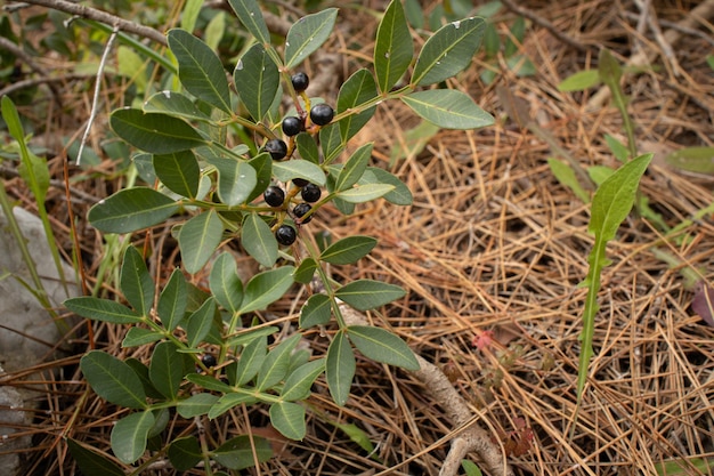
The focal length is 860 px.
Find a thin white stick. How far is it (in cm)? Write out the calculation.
Pixel: (96, 93)
Edges: (78, 164), (114, 25)
Size in pixels = √((114 - 78)² + (164 - 25)²) = 144 px
Actual size ≈ 5.1 cm
Distance from the camera = focal length · actual size / size in pixels = 860 · 5.1 / 144 = 30.5 cm
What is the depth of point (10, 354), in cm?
32.6
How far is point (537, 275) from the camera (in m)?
0.378
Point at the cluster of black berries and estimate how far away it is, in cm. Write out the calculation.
Pixel: (283, 150)
Edges: (285, 243), (306, 74)
Size in pixels = √((306 - 285)² + (243 - 74)²) = 170 px
Actual size ≈ 5.3 cm
Distance from the camera = focal length · actual size / size in pixels = 860 · 5.3 / 170 = 26.8 cm
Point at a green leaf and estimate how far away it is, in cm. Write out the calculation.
Pixel: (605, 232)
Edges: (577, 396), (634, 159)
Size in pixels = √((634 - 577)² + (396 - 159)²) = 244 px
Actual size ≈ 8.5 cm
Distance from the camera = focal length · actual size / size in pixels = 860 · 8.5 / 244 = 30.0 cm
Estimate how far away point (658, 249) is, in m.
0.375
